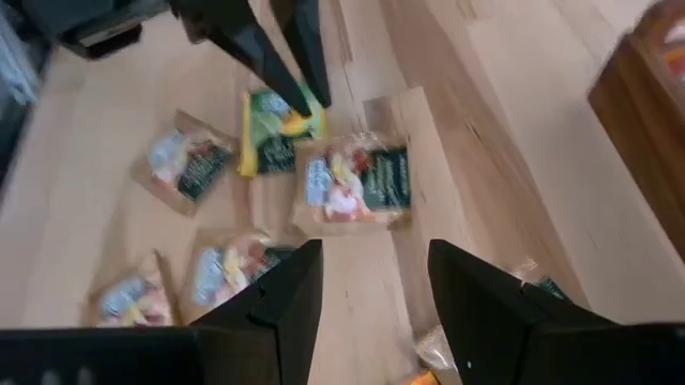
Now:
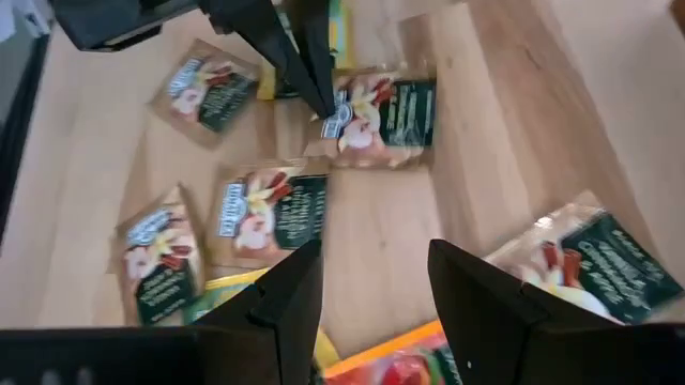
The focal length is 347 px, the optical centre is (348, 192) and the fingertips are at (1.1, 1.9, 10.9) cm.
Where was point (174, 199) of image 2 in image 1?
[150, 267]
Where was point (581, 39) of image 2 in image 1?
[519, 121]
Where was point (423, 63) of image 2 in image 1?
[393, 136]
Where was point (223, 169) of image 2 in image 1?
[201, 236]
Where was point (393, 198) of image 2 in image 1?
[364, 264]
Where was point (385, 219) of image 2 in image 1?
[353, 285]
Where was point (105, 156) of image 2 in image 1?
[82, 222]
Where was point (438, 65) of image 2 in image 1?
[405, 139]
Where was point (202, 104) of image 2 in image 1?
[182, 173]
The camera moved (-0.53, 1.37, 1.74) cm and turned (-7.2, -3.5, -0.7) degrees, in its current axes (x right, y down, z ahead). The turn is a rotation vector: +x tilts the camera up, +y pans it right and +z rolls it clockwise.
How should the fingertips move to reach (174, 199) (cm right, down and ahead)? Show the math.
In image 1: (150, 267)
Lens distortion: small
With the camera's turn undone = (150, 267) rotated by (7.2, 3.5, 0.7) degrees = (180, 219)
Shift in y = 219 - 199 = 20 px
Pixels from centre = 219 - 192 = 27 px
Depth = (focal length * move down - pixels from centre * move ahead) / shift = (347 * 1.37 - 27 * 1.74) / 20 = (475.39 - 46.98) / 20 = 428.41 / 20 = 21.4 cm
Right of the camera = (x - centre x) * depth / focal length = (174 - 348) * 21.4 / 347 = -10.7 cm
Down from the camera = (y - centre y) * depth / focal length = (199 - 192) * 21.4 / 347 = 0.4 cm
Offset = (right, down, depth) - fingertips = (-10.7, 0.4, 21.4) - (1.1, 1.9, 10.9) = (-11.8, -1.5, 10.5) cm
If I closed now, would that point be between the fingertips? no
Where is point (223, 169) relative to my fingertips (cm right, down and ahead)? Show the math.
In image 1: (201, 236)
Lens distortion: small
With the camera's turn undone = (201, 236) rotated by (7.2, 3.5, 0.7) degrees = (226, 190)
Shift in y = 190 - 169 = 21 px
Pixels from centre = 190 - 192 = -2 px
Depth = (focal length * move down - pixels from centre * move ahead) / shift = (347 * 1.37 - (-2) * 1.74) / 21 = (475.39 - (-3.48)) / 21 = 478.87 / 21 = 22.8 cm
Right of the camera = (x - centre x) * depth / focal length = (223 - 348) * 22.8 / 347 = -8.2 cm
Down from the camera = (y - centre y) * depth / focal length = (169 - 192) * 22.8 / 347 = -1.5 cm
Offset = (right, down, depth) - fingertips = (-8.2, -1.5, 22.8) - (1.1, 1.9, 10.9) = (-9.3, -3.4, 11.9) cm
If I closed now, would that point be between the fingertips? no
